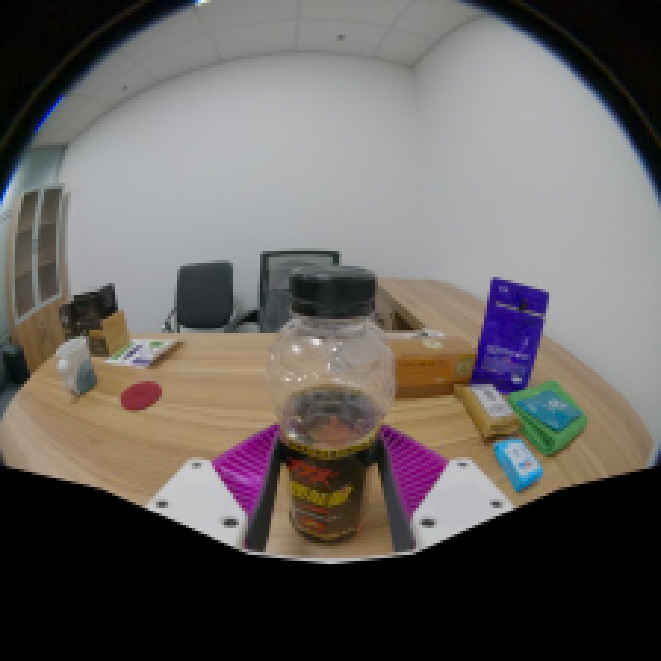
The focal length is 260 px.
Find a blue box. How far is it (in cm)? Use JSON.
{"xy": [517, 464], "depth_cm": 21.5}
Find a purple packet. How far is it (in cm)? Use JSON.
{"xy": [511, 331], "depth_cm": 37.4}
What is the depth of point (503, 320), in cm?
37.9
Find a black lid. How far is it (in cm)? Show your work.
Position in the image: (329, 293)
Endpoints: (290, 292), (373, 292)
Span in the image = 373 - 290 = 83 px
Actual span ~ 3.7 cm
Depth = focal length * actual span / span in the image = 260 * 3.7 / 83 = 11.6 cm
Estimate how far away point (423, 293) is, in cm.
110.4
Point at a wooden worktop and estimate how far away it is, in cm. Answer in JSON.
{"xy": [178, 414], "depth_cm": 32.5}
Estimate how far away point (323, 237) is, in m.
1.62
